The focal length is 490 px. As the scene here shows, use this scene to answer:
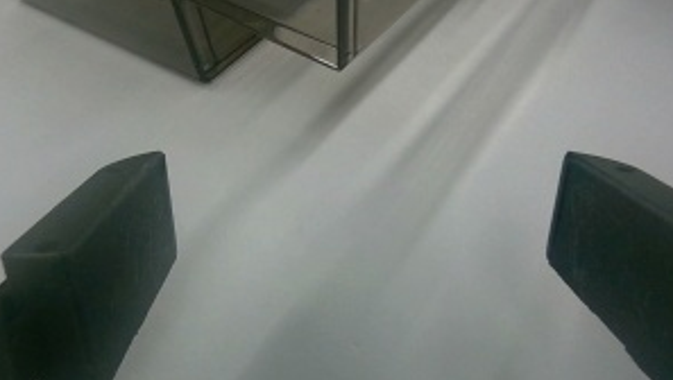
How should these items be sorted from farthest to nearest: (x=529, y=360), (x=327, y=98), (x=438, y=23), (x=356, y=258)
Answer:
(x=438, y=23), (x=327, y=98), (x=356, y=258), (x=529, y=360)

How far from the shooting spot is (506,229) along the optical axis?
13.7 centimetres

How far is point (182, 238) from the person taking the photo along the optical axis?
0.143m

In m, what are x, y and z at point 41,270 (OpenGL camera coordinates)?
(-0.042, -0.011, -0.069)

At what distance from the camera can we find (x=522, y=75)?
178 mm

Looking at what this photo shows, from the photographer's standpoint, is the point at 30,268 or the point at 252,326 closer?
the point at 30,268

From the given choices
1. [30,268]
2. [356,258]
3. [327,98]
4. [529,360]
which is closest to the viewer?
[30,268]

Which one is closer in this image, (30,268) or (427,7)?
(30,268)

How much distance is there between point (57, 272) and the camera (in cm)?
6.9

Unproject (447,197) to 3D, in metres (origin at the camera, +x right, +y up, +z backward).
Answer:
(0.033, -0.002, -0.146)

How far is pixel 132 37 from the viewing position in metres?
0.191

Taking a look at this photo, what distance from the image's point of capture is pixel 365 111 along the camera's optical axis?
171mm

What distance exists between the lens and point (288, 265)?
0.135m

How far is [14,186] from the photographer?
0.161 m

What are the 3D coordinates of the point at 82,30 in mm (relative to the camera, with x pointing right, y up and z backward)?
(-113, 71, -216)

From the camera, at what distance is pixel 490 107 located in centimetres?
16.9

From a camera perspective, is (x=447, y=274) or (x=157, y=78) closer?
(x=447, y=274)

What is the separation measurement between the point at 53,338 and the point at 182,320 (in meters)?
0.056

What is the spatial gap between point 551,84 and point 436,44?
0.152 feet

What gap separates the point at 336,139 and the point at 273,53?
5.6 cm

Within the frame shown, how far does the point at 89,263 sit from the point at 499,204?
0.358 feet

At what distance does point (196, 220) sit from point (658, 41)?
17.9 centimetres
